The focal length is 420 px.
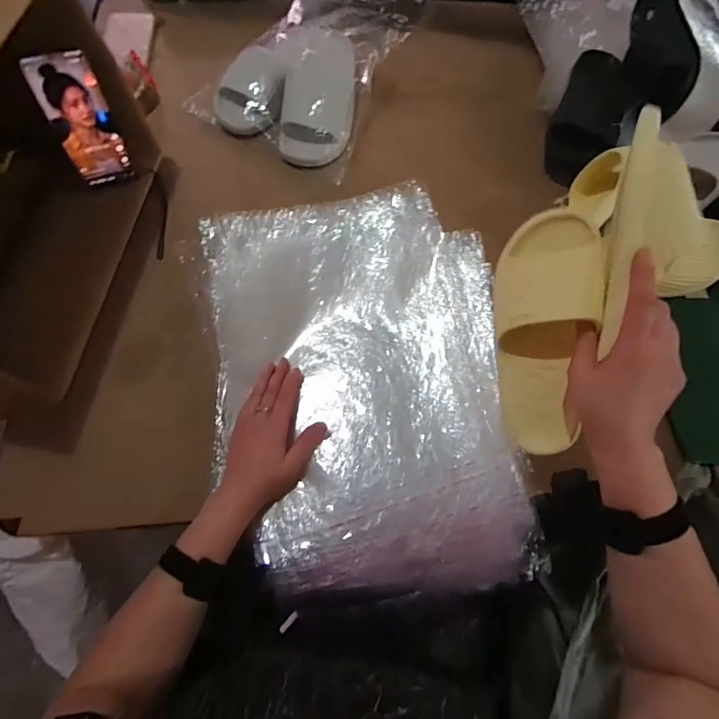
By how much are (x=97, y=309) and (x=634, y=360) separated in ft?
2.03

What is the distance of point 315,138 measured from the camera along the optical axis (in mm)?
675

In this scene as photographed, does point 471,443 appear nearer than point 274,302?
Yes

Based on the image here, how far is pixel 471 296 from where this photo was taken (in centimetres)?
56.9

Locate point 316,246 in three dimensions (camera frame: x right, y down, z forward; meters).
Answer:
(-0.058, -0.152, 0.571)

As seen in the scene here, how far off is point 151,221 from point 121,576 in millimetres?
513

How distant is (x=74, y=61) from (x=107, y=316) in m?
0.31

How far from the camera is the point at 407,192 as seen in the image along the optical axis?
0.59 meters

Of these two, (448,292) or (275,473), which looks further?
(448,292)

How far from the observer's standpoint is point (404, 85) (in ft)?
2.49

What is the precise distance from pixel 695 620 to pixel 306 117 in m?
0.77

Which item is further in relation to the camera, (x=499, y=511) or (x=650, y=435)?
(x=499, y=511)

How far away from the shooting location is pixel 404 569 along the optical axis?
1.532 feet

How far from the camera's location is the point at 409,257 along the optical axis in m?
0.58

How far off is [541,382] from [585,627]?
35.0cm

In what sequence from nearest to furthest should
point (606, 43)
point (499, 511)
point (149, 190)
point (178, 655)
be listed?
point (178, 655) → point (499, 511) → point (149, 190) → point (606, 43)

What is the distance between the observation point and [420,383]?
0.53 meters

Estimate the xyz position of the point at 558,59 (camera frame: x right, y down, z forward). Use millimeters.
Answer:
(378, -570, 805)

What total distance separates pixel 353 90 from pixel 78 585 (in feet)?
2.69

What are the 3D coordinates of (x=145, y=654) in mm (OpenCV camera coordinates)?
(-195, 269, 387)

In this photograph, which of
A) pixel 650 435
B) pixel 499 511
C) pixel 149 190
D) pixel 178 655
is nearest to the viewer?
pixel 650 435

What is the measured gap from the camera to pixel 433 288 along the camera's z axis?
0.57 metres

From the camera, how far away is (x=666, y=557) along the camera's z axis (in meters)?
0.36
